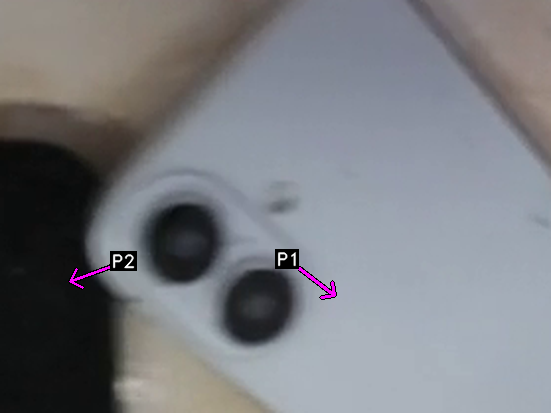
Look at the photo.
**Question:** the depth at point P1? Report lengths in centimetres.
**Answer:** 18.0

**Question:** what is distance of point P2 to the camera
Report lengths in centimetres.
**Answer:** 17.6

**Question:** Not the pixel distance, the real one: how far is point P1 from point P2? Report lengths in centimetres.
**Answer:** 4.6

